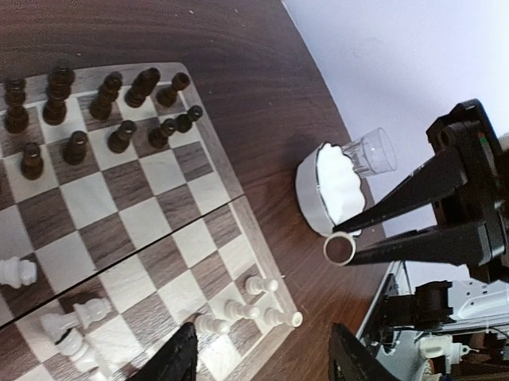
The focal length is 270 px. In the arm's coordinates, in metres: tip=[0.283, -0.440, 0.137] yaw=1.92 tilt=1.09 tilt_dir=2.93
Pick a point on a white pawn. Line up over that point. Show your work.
White pawn: pixel (257, 285)
Where the gripper would land: (158, 319)
Error right in the picture ≈ 0.080 m
Error up in the picture ≈ 0.033 m
Picture right, in the arm's axes = (cos(yaw), sin(yaw)) = (cos(1.92), sin(1.92)) = (-0.342, 0.940)
Picture up, in the arm's axes = (-sin(yaw), cos(yaw)) = (-0.940, -0.342)
Move = error right × picture right + error up × picture up = 0.080 × (-0.342, 0.940) + 0.033 × (-0.940, -0.342) = (-0.058, 0.064) m
Goal = tip + move = (0.283, -0.440) + (-0.058, 0.064) = (0.225, -0.376) m
Length of the move = √((-0.058)² + 0.064²) = 0.086 m
Lined up before the move (within 0.02 m)? 0.086 ≥ 0.02, so no
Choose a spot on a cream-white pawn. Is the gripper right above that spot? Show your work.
Cream-white pawn: pixel (235, 311)
Where the gripper would land: (158, 319)
Error right in the picture ≈ 0.060 m
Error up in the picture ≈ 0.010 m
Picture right, in the arm's axes = (cos(yaw), sin(yaw)) = (cos(1.92), sin(1.92)) = (-0.342, 0.940)
Picture up, in the arm's axes = (-sin(yaw), cos(yaw)) = (-0.940, -0.342)
Move = error right × picture right + error up × picture up = 0.060 × (-0.342, 0.940) + 0.010 × (-0.940, -0.342) = (-0.030, 0.053) m
Goal = tip + move = (0.283, -0.440) + (-0.030, 0.053) = (0.253, -0.387) m
Length of the move = √((-0.030)² + 0.053²) = 0.061 m
Lined up (within 0.02 m)? 0.061 ≥ 0.02, so no
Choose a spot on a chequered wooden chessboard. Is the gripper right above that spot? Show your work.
Chequered wooden chessboard: pixel (145, 226)
Where the gripper would land: (158, 319)
Error right in the picture ≈ -0.017 m
Error up in the picture ≈ 0.062 m
Picture right, in the arm's axes = (cos(yaw), sin(yaw)) = (cos(1.92), sin(1.92)) = (-0.342, 0.940)
Picture up, in the arm's axes = (-sin(yaw), cos(yaw)) = (-0.940, -0.342)
Move = error right × picture right + error up × picture up = -0.017 × (-0.342, 0.940) + 0.062 × (-0.940, -0.342) = (-0.052, -0.037) m
Goal = tip + move = (0.283, -0.440) + (-0.052, -0.037) = (0.231, -0.477) m
Length of the move = √((-0.052)² + (-0.037)²) = 0.064 m
Lined up (within 0.02 m)? 0.064 ≥ 0.02, so no
